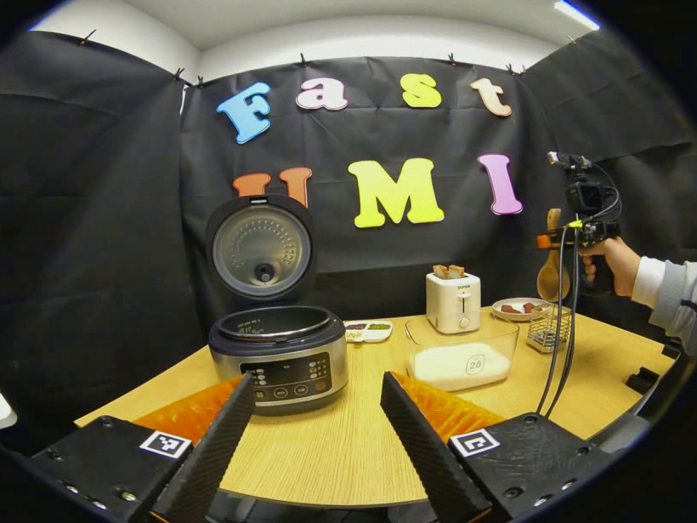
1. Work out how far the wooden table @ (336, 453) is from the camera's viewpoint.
About 249 mm.
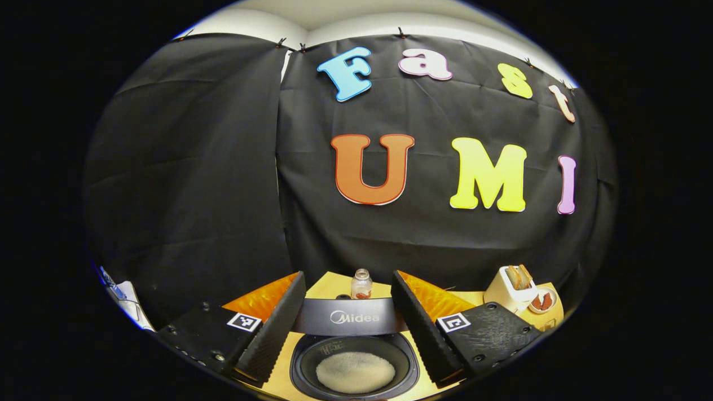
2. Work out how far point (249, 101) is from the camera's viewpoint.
About 589 mm.
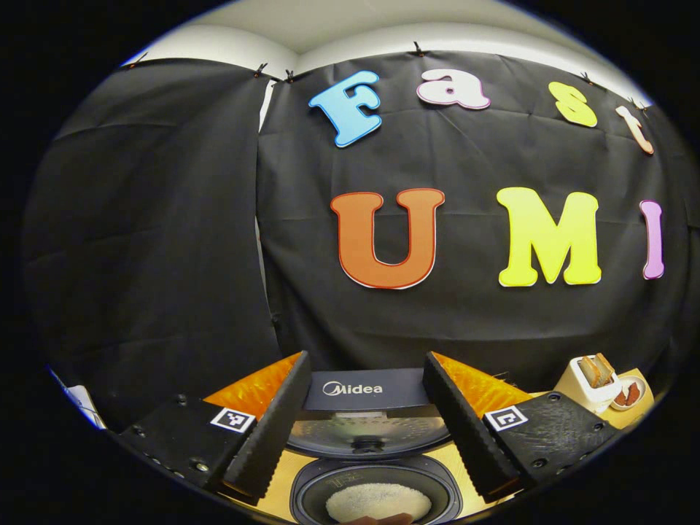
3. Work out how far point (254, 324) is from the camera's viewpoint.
About 727 mm.
